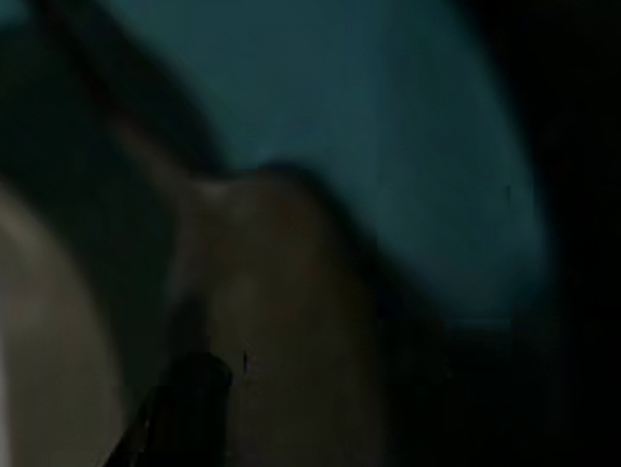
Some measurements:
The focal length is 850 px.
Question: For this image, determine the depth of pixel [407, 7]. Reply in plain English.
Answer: Around 11.8 centimeters.

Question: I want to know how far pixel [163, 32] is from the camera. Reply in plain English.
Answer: Close to 15.5 centimeters.

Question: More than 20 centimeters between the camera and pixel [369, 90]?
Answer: no

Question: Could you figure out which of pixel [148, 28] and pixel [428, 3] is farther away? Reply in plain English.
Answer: I'd go with pixel [148, 28].

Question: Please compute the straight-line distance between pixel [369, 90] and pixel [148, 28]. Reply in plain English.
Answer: Estimated: 5.5 centimeters.

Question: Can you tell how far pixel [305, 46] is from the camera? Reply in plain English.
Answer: Approximately 13.1 centimeters.

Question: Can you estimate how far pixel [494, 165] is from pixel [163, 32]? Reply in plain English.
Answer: My estimate is 7.4 centimeters.

